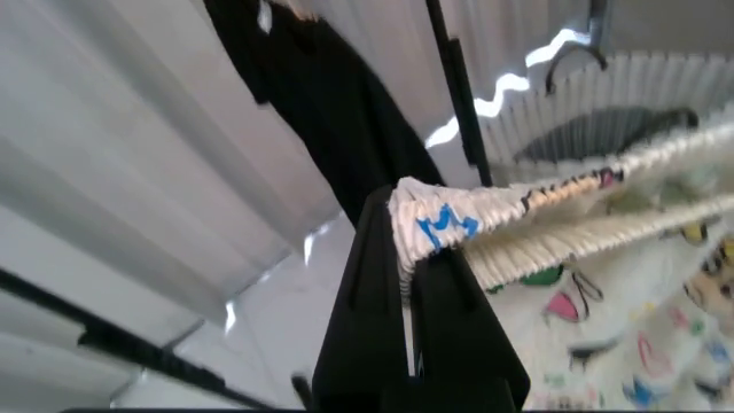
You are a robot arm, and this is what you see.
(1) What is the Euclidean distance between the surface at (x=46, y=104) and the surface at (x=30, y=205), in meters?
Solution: Roughly 0.264 m in a straight line.
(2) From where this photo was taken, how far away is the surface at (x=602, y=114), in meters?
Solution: Maybe 0.978 m.
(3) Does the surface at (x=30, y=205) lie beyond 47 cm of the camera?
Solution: yes
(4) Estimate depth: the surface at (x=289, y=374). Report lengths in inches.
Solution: I'd say 46.8 in.
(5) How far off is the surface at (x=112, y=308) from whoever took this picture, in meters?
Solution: 1.246 m, roughly.
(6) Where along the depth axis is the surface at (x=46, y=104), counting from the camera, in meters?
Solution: 0.876 m from the camera.
